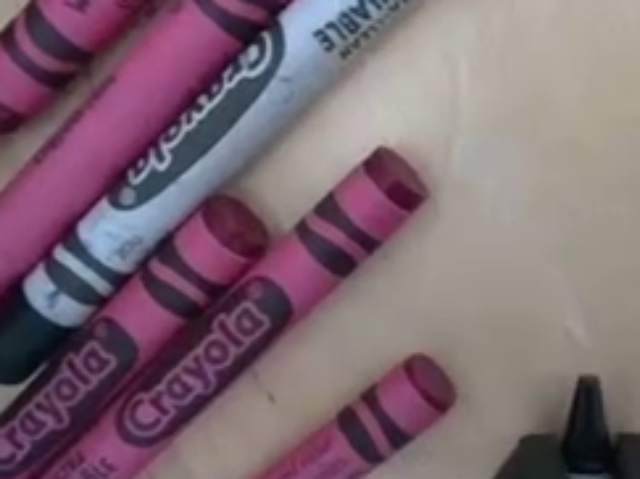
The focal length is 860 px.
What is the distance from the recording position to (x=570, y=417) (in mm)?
100

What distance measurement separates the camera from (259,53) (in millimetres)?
98

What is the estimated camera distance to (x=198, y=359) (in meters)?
0.11

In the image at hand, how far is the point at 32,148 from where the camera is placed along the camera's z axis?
117 millimetres

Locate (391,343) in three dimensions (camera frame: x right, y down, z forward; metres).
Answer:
(0.009, 0.013, 0.107)

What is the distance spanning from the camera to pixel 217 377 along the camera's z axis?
0.354 feet

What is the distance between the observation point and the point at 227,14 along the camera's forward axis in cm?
9.9

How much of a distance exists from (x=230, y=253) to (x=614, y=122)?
47mm

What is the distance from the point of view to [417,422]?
10.3 centimetres

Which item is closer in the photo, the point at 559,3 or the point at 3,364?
the point at 559,3

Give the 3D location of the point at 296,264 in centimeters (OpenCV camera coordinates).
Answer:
(-0.2, 0.3, 10.2)

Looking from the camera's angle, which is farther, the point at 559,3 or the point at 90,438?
the point at 90,438

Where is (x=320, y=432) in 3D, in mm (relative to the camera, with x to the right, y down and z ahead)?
(0, 24, 108)

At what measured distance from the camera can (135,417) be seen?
0.368 feet

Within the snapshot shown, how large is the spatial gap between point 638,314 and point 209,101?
5.5 cm

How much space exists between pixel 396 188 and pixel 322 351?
0.02m

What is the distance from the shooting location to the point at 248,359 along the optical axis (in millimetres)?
107

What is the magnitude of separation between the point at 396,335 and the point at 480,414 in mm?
15

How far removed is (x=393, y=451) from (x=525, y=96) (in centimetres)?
4.6

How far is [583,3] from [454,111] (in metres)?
0.02
